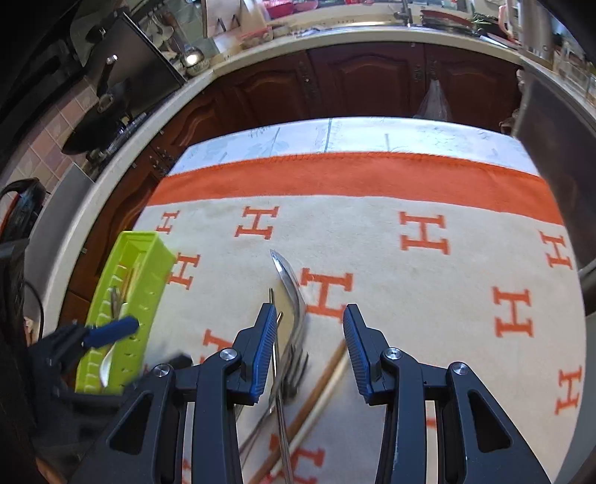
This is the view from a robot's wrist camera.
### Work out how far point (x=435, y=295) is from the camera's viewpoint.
164 mm

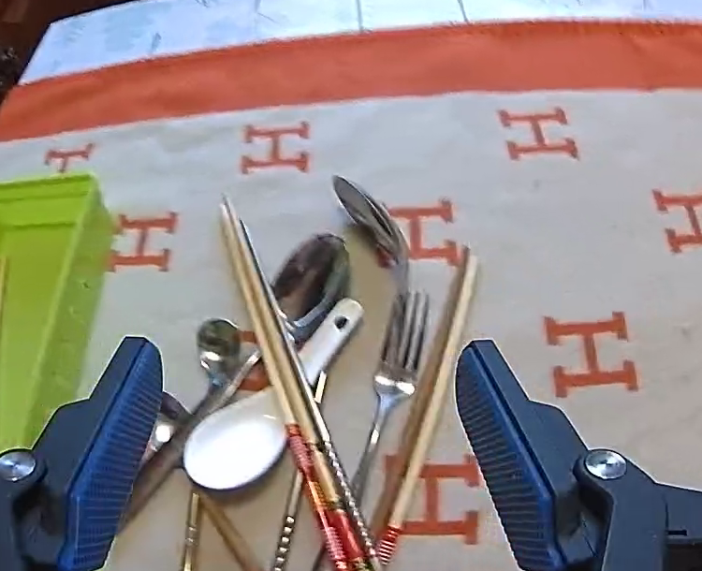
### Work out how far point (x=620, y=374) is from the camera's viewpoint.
276 mm

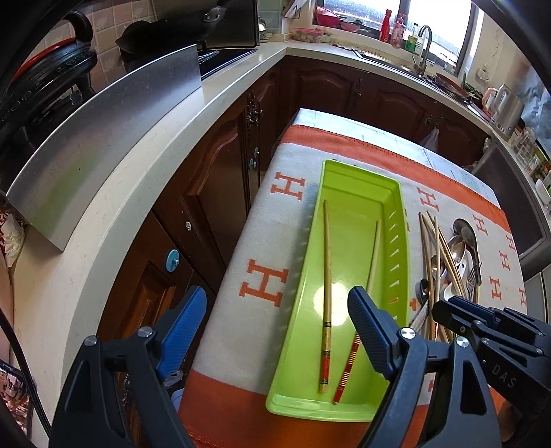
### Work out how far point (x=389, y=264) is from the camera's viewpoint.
233 mm

